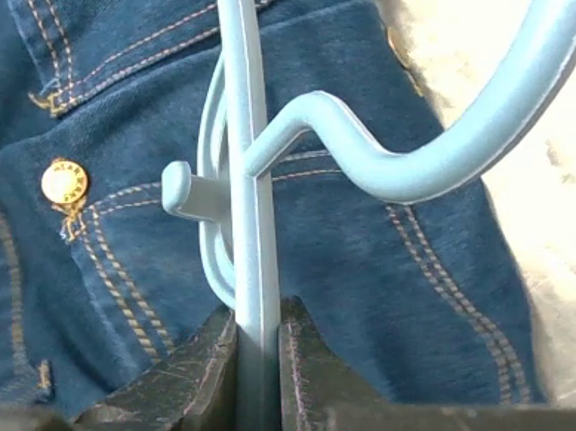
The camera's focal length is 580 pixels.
i need the depth for the spot at x=286, y=335
Measure in cm.
11.3 cm
Can you tell me which is farther away, the spot at x=159, y=372 or the spot at x=82, y=135?
the spot at x=82, y=135
How far away does the spot at x=250, y=416 sit from the point where this was shot? Measure in cm.
10.9 cm
